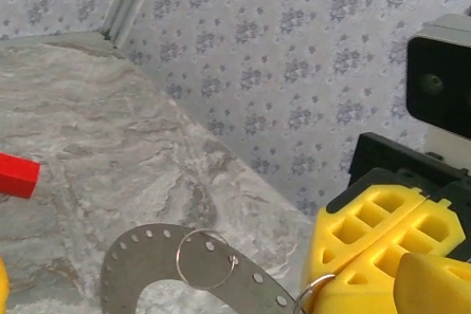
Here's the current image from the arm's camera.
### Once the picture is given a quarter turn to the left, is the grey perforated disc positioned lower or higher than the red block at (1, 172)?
higher

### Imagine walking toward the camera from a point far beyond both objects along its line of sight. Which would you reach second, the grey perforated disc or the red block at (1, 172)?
the grey perforated disc

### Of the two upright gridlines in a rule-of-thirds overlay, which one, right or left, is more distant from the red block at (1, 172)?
right

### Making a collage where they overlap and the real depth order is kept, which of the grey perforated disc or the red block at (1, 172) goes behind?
the red block

